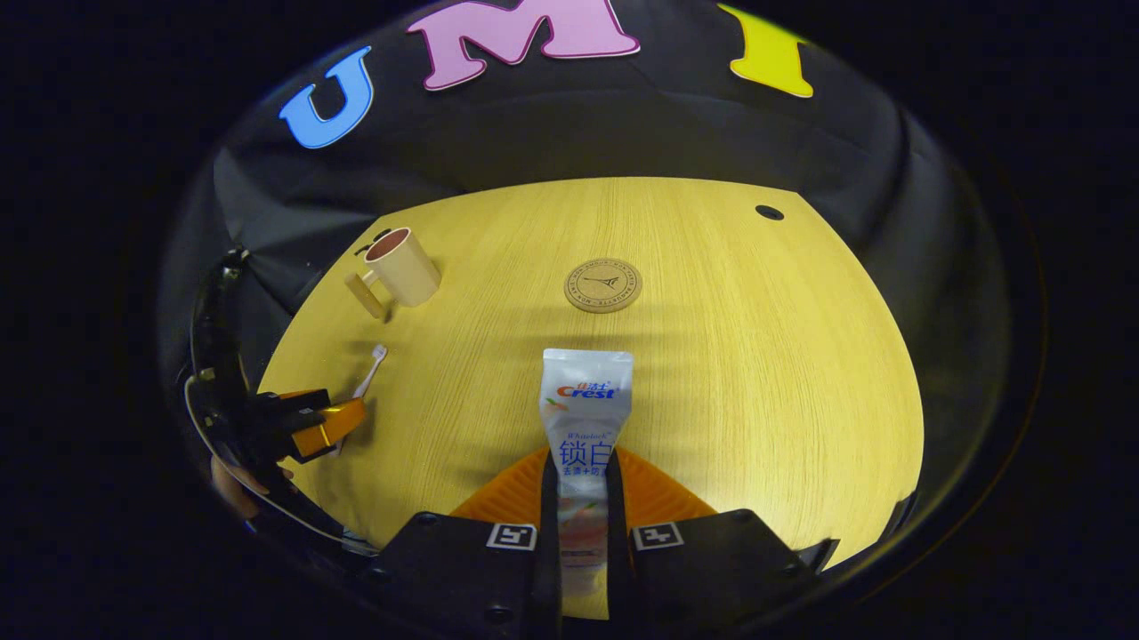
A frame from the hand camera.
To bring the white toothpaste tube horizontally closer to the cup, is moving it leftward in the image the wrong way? No.
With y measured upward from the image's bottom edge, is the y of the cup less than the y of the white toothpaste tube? No.
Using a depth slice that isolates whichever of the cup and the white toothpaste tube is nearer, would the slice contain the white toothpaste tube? Yes.
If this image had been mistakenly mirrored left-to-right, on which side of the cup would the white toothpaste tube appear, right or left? Left.
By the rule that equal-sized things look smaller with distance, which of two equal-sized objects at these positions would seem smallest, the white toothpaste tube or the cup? The cup.
